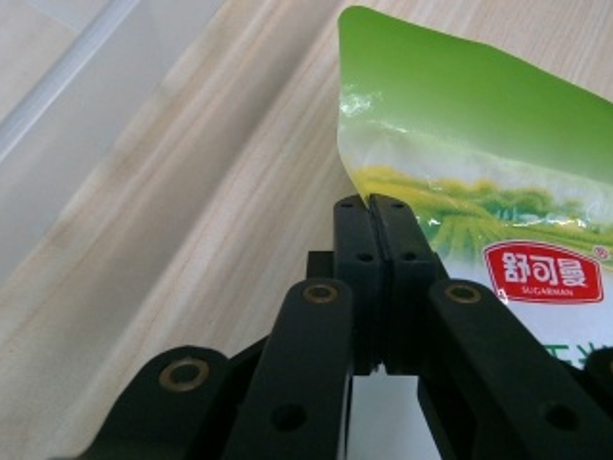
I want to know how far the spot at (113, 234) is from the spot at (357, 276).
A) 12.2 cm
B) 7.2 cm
B)
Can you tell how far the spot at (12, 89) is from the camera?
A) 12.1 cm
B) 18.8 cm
A)
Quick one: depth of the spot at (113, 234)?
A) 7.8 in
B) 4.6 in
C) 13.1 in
B)
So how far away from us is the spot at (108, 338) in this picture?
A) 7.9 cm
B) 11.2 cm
B)
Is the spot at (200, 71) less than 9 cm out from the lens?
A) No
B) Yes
A)
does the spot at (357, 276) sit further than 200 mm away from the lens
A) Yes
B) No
B)
